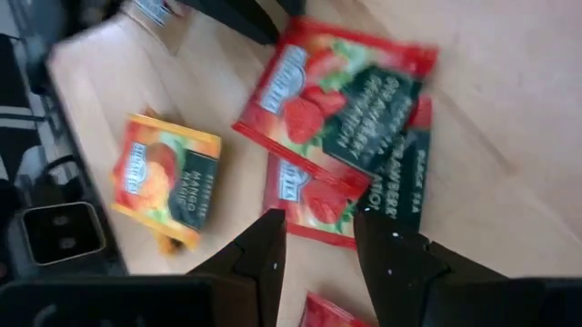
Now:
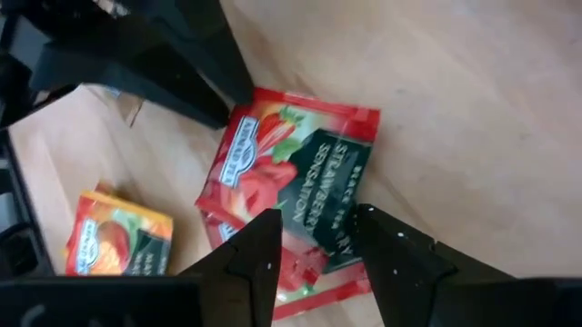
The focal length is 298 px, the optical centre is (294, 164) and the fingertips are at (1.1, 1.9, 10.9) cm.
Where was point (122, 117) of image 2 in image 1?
[166, 48]
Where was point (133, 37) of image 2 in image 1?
out of view
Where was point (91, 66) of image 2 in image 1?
out of view
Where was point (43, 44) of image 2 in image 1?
out of view
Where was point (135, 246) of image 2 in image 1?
[182, 165]
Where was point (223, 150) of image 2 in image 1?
[268, 76]
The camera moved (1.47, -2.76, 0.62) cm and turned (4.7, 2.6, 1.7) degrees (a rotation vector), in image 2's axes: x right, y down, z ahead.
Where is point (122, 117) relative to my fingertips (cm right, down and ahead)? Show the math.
Match in image 1: (166, 48)
Lens distortion: small
Corrected for the turn = (166, 48) rotated by (-4.7, -2.6, -1.7) degrees = (150, 77)
Disparity in y = 77 − 117 = -40 px
Pixels from centre = 77 − 164 = -87 px
Depth = (focal length × move down − pixels from centre × move ahead) / disparity = (298 × (-2.76) − (-87) × 0.62) / (-40) = (-822.48 − (-53.94)) / (-40) = -768.54 / (-40) = 19.2 cm
Right of the camera = (x − centre x) × depth / focal length = (122 − 294) × 19.2 / 298 = -11.1 cm
Down from the camera = (y − centre y) × depth / focal length = (117 − 164) × 19.2 / 298 = -3.0 cm
Offset = (right, down, depth) − fingertips = (-11.1, -3.0, 19.2) − (1.1, 1.9, 10.9) = (-12.2, -4.9, 8.3) cm
If I closed now, would that point be between the fingertips? no
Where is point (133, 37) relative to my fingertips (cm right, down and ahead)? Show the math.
Match in image 1: out of view, so can't triangulate
Depth ≈ 12.9 cm
Right of the camera ≈ -7.1 cm
Down from the camera ≈ -5.6 cm
Offset = (right, down, depth) − fingertips = (-7.1, -5.6, 12.9) − (1.1, 1.9, 10.9) = (-8.2, -7.5, 2.0) cm
If I closed now, would that point be between the fingertips? no
